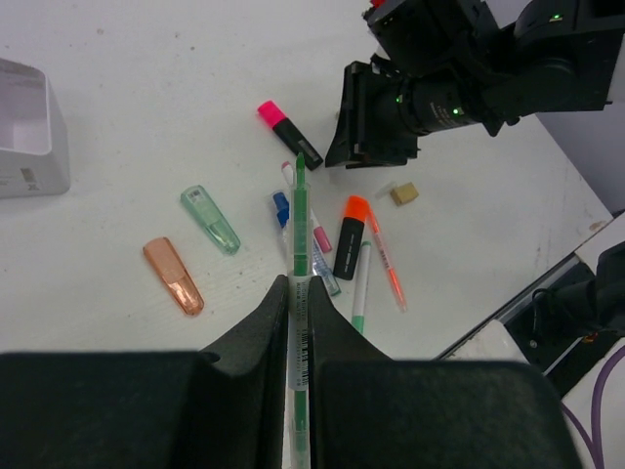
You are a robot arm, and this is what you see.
Estimate the distance that separates pixel (x=374, y=322) and the thin green pen near (x=301, y=225). Roughly is fine. Answer: roughly 13 inches
Pixel (x=427, y=349) is how far from pixel (x=362, y=140)? Roughly is fine. Answer: roughly 10 inches
Tell me the distance from the viewpoint to pixel (x=194, y=129). Roughly is fine. Answer: roughly 18 inches
How far away does pixel (x=374, y=322) sit from the point where this was shot? Roughly is fine. Answer: roughly 17 inches
What's the camera depth reading for the thin green pen near (x=301, y=225)? Roughly is fine. Answer: roughly 5 inches
Find the distance between pixel (x=408, y=337) and the camera. Roughly is fine. Answer: roughly 17 inches
Can you tell me whether pixel (x=549, y=126) or pixel (x=253, y=149) is closer to the camera? Answer: pixel (x=253, y=149)
